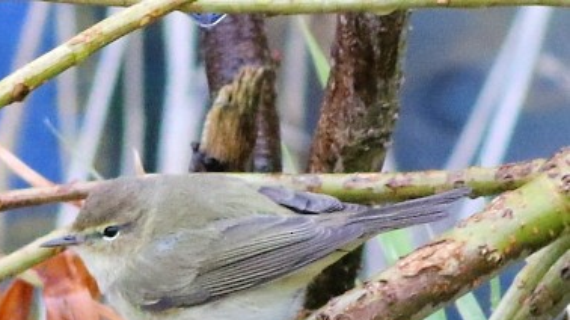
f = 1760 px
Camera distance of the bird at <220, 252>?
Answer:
44.5cm
